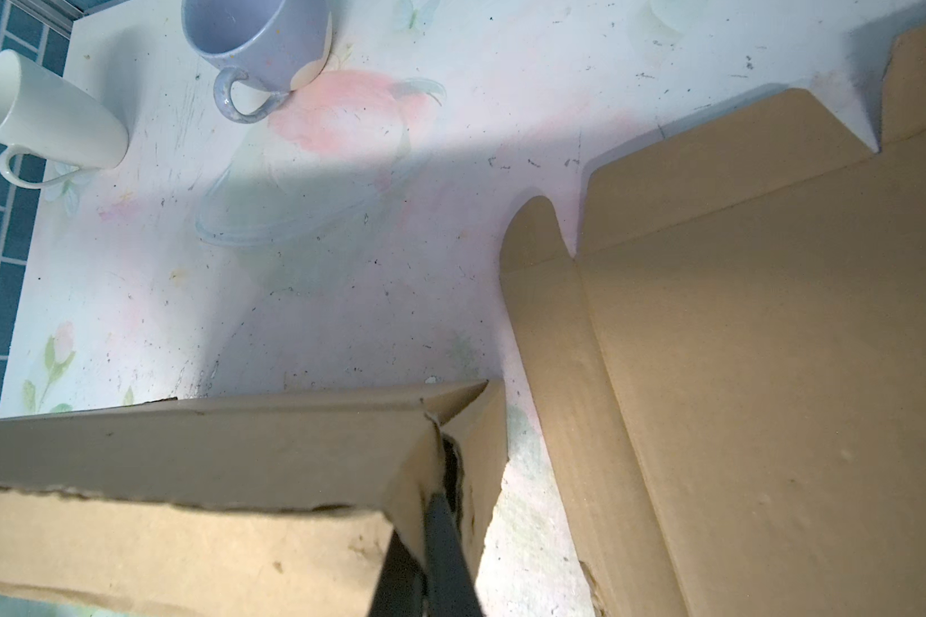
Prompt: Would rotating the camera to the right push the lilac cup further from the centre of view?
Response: yes

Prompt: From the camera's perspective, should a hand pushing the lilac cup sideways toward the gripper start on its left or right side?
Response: left

